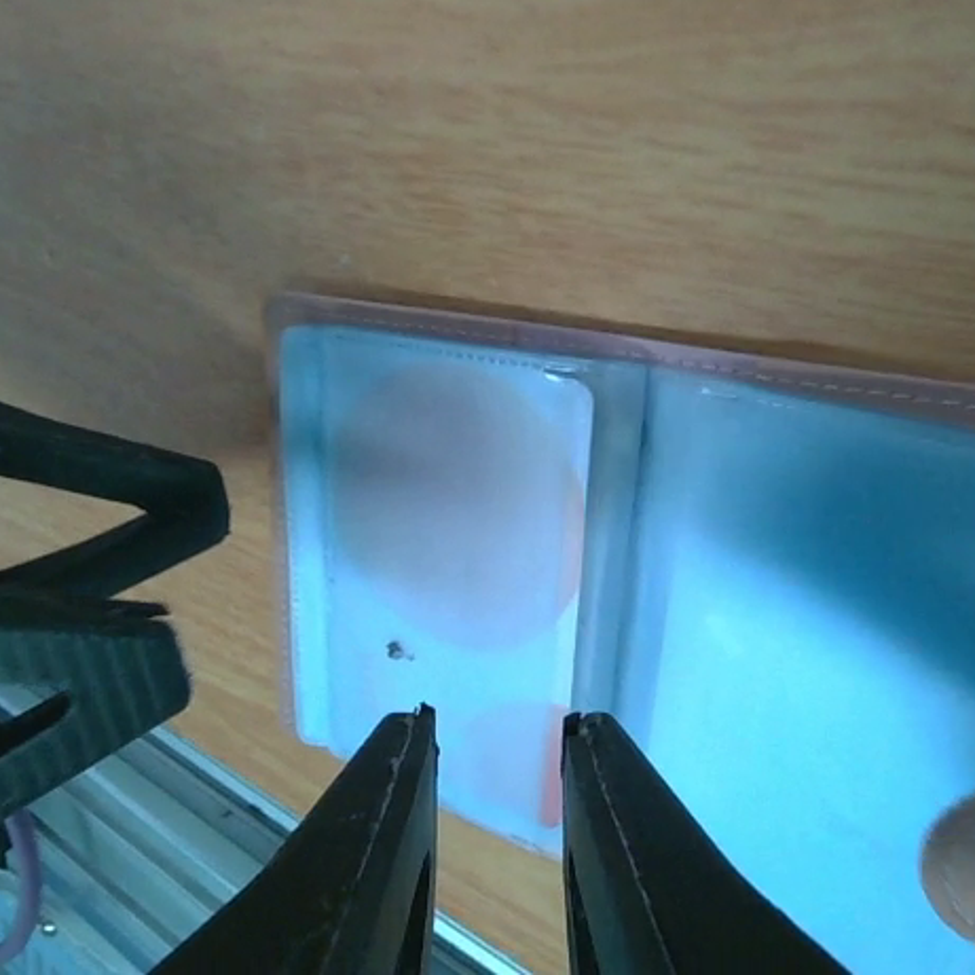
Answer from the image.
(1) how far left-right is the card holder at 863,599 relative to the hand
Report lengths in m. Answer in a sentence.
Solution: For the fingers to line up with the card holder at 863,599, the hand should shift 0.052 metres right.
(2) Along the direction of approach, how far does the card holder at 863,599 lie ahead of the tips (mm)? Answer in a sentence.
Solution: The approach-axis offset between the TCP and the card holder at 863,599 is 27 millimetres.
